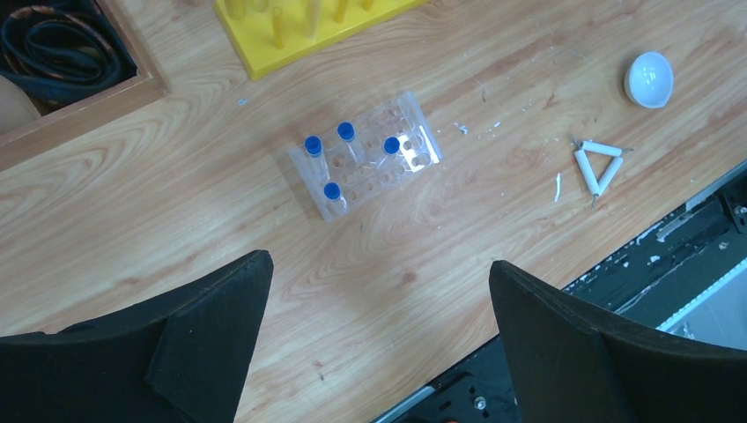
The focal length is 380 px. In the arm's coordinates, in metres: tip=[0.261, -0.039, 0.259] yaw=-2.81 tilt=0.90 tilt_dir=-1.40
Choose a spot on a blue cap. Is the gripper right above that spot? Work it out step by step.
Blue cap: pixel (333, 193)
Going straight down, the gripper lands at: (332, 234)
Error right in the image ≈ -0.005 m
Error up in the image ≈ 0.037 m
Image right, in the arm's axes = (cos(yaw), sin(yaw)) = (cos(-2.81), sin(-2.81)) = (-0.946, -0.326)
Image up, in the arm's axes = (-sin(yaw), cos(yaw)) = (0.326, -0.946)
Move = error right × image right + error up × image up = -0.005 × (-0.946, -0.326) + 0.037 × (0.326, -0.946) = (0.017, -0.033) m
New position = tip + move = (0.261, -0.039) + (0.017, -0.033) = (0.278, -0.072) m
Distance to move = √(0.017² + (-0.033)²) = 0.037 m
Lined up (within 0.02 m)? 0.037 ≥ 0.02, so no
